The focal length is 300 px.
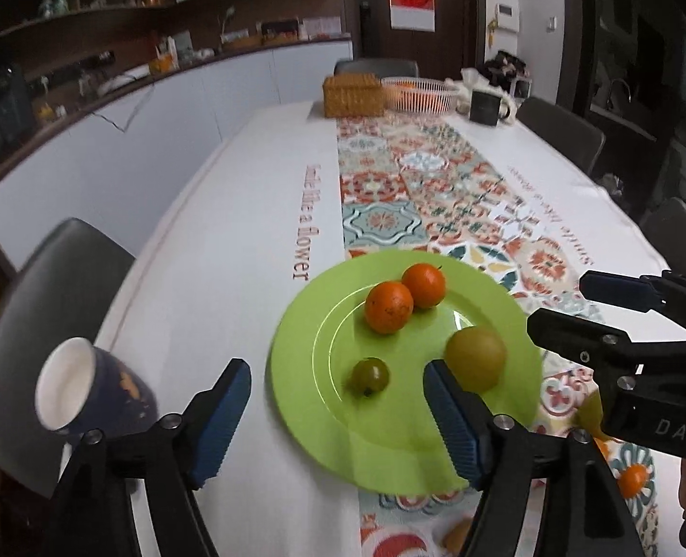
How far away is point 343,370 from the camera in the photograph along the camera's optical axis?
0.736 feet

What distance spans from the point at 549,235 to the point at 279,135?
61.0 cm

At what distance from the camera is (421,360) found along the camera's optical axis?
22.6 centimetres

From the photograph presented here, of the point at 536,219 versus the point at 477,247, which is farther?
the point at 536,219

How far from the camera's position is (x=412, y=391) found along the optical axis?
0.685 feet

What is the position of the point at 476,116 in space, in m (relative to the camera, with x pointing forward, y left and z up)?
(0.681, -0.377, 0.459)

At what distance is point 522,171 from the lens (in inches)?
18.77

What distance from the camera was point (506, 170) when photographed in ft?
1.561

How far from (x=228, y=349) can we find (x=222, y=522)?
15.3 cm

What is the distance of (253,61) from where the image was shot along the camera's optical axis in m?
1.343

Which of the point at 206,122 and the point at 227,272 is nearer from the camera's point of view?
the point at 227,272

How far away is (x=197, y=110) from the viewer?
1.298 metres

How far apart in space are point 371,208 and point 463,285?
17.8 cm

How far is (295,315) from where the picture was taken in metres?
0.245

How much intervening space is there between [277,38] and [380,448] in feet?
6.588

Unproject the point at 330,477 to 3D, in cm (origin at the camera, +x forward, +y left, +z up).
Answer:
(17.1, 0.8, -13.8)

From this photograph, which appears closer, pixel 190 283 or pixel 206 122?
pixel 190 283
